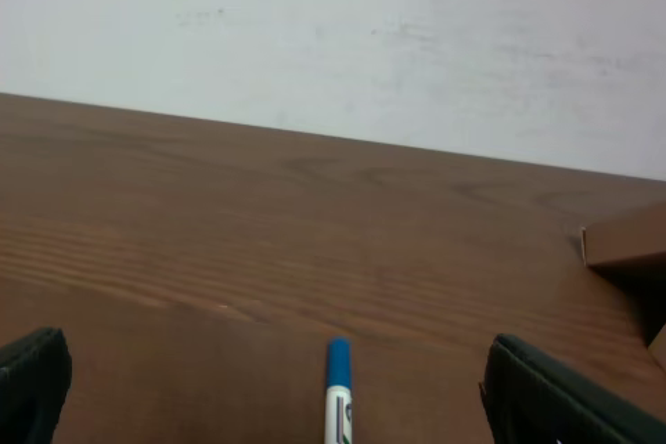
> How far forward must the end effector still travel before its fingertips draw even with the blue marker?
Approximately 13.4 cm
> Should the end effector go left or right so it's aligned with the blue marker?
Right
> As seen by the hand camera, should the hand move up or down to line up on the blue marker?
Down
